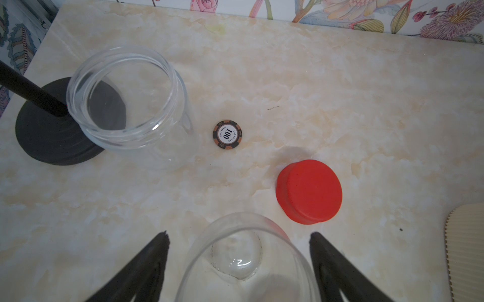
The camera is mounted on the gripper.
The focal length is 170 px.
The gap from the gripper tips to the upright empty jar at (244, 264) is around 0.113 meters.
